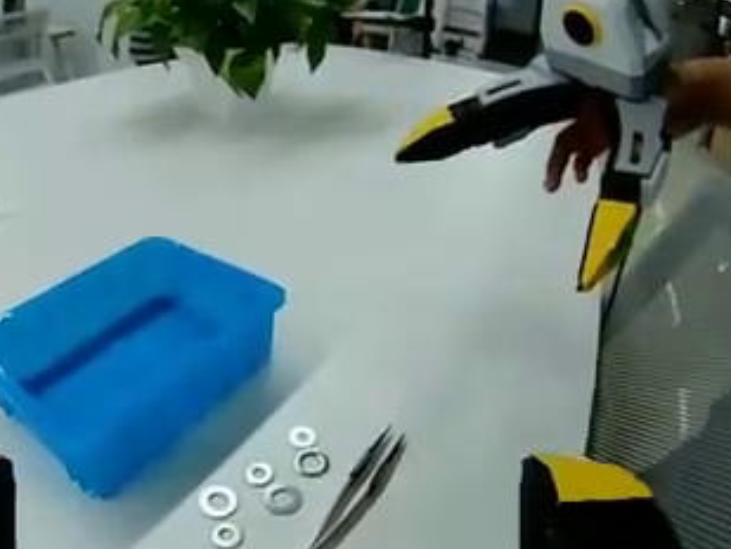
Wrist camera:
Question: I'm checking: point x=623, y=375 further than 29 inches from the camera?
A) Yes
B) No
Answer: B)

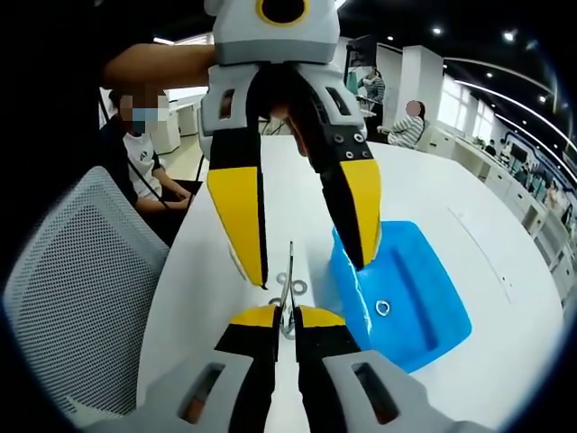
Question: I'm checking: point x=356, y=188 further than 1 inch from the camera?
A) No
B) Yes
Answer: B)

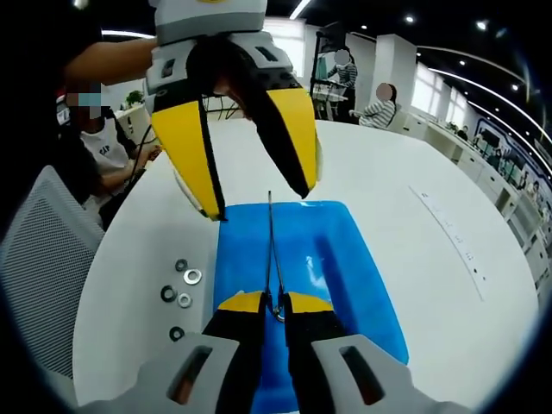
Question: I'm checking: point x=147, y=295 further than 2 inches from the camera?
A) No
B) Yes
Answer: B)

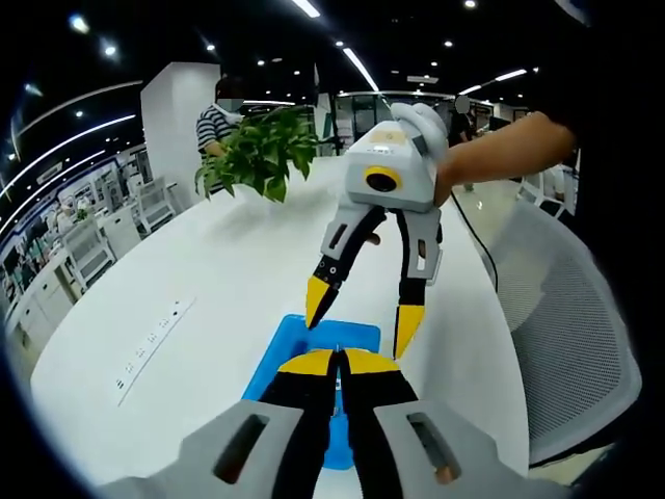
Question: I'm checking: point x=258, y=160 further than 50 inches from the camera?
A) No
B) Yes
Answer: A)

